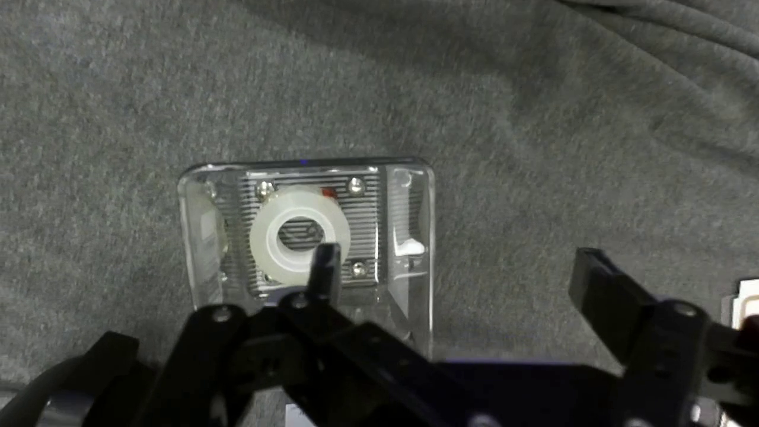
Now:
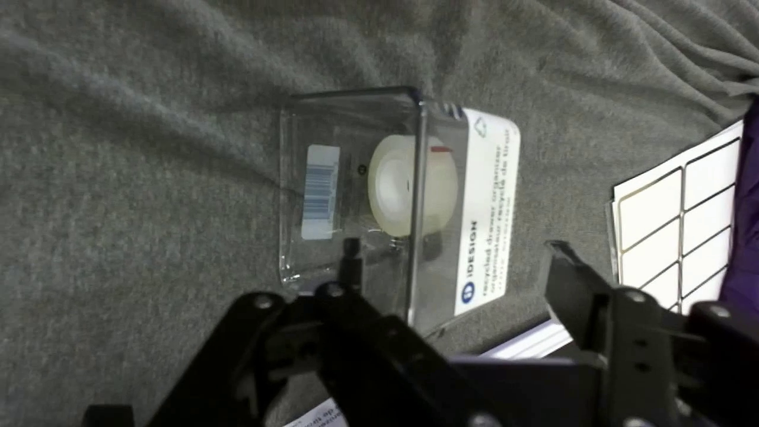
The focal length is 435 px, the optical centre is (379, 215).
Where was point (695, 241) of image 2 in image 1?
out of view
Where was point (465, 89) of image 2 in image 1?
[548, 135]
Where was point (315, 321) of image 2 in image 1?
on the gripper
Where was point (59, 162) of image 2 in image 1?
[162, 137]
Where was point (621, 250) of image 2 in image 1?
hidden
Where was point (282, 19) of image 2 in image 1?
[362, 45]
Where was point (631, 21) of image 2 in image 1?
out of view
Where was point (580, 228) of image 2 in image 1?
hidden
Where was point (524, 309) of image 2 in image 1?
hidden
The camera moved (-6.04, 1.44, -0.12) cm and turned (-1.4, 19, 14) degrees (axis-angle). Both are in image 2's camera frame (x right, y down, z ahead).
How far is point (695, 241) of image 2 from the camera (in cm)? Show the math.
Same point in image 1: out of view, so can't triangulate
Estimated depth ~ 47.4 cm
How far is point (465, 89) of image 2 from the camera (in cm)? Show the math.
Same point in image 1: (548, 135)
Lens distortion: small
With the camera's turn undone = (548, 135) rotated by (1.4, -19, -14) degrees = (374, 110)
Disparity in x = 374 - 465 = -91 px
Pixels from centre = 374 - 379 = -5 px
Depth = (focal length * move right - pixels from centre * move ahead) / disparity = (435 * (-6.04) - (-5) * (-0.12)) / (-91) = (-2627.4 - 0.6) / (-91) = -2628 / (-91) = 28.9 cm
